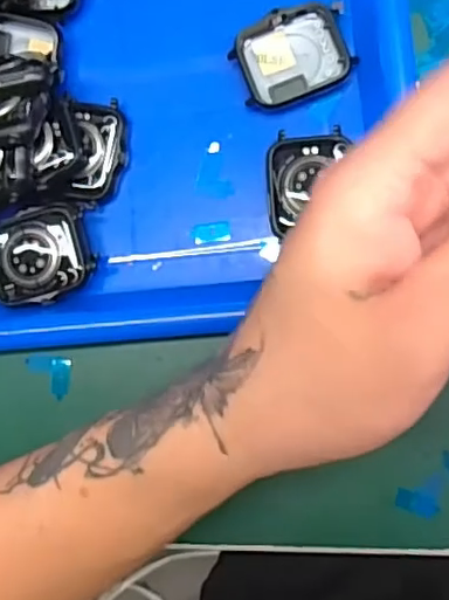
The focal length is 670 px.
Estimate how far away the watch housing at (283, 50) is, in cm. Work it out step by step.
Edges: (230, 58), (339, 13)
True size ≈ 5.0 cm
Size in pixels = √((339 − 230)² + (58 − 13)²) = 118 px
Depth = focal length × true size ÷ size in pixels = 670 × 5.0 ÷ 118 = 28.4 cm
